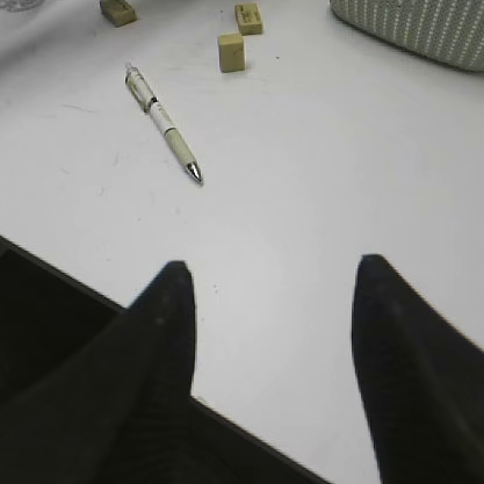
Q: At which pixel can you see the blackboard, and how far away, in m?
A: I'd need a view that shows the blackboard, and this one doesn't.
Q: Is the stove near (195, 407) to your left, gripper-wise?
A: I can't answer that: there isn't a stove in the photo.
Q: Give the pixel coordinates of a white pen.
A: (165, 122)
